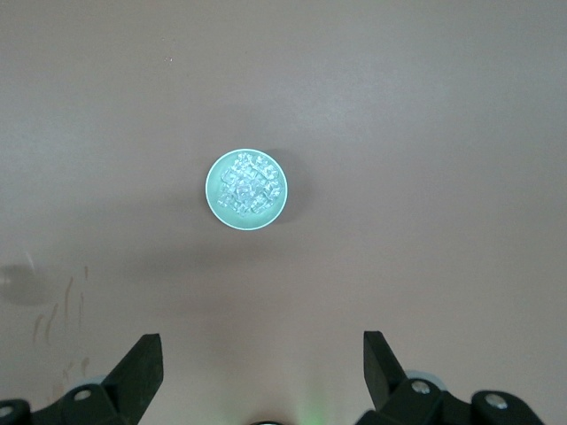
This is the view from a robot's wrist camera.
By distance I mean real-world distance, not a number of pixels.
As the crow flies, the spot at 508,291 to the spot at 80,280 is 81.8 cm.
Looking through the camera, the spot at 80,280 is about 64.9 cm away.
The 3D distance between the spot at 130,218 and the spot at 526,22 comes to 74.8 cm.
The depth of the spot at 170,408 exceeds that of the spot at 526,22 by 15.7 cm.
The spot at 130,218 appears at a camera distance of 62.3 cm.
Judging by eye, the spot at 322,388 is 69.8 cm from the camera.
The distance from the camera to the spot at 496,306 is 65.8 cm.
